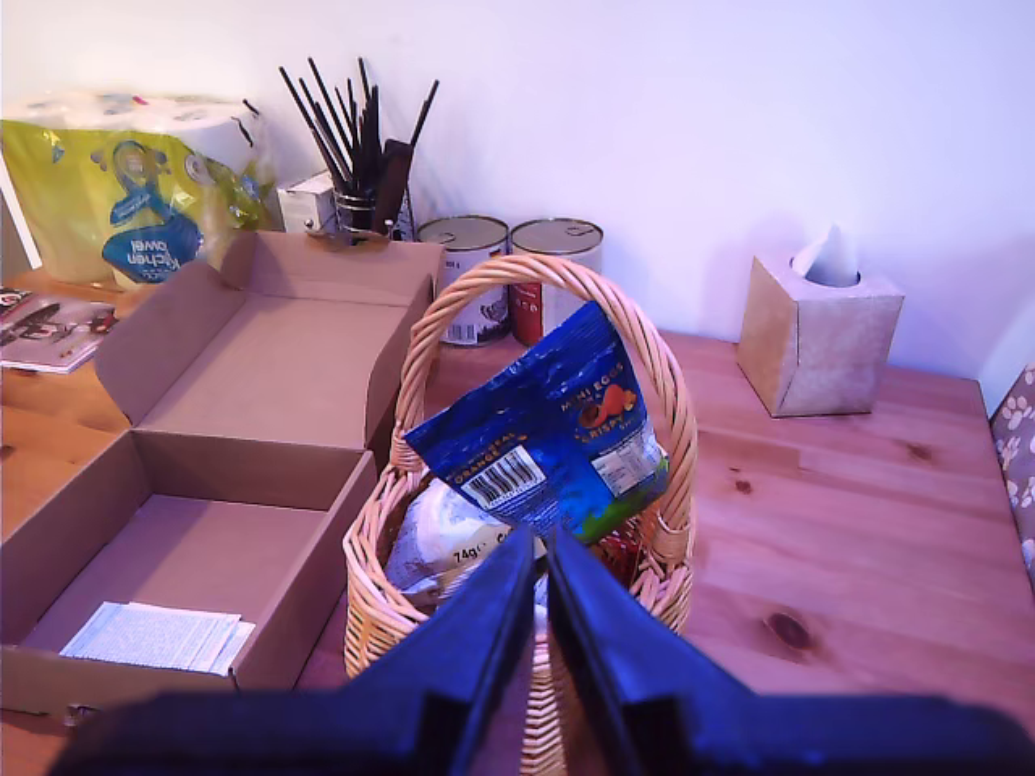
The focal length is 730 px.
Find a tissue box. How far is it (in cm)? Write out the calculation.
Pixel: (817, 332)
Edges: (741, 329), (885, 360)
Size in pixels = sqrt((885 - 741)**2 + (360 - 329)**2) = 147 px
True size ~ 13.7 cm
Distance = focal length * true size / size in pixels = 730 * 13.7 / 147 = 68.0 cm
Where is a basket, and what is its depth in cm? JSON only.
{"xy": [380, 598], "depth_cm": 34.8}
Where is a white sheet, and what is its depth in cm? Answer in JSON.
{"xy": [154, 636], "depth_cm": 48.1}
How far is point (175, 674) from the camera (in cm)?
38.4
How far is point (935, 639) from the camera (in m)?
0.46
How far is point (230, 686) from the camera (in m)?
0.38
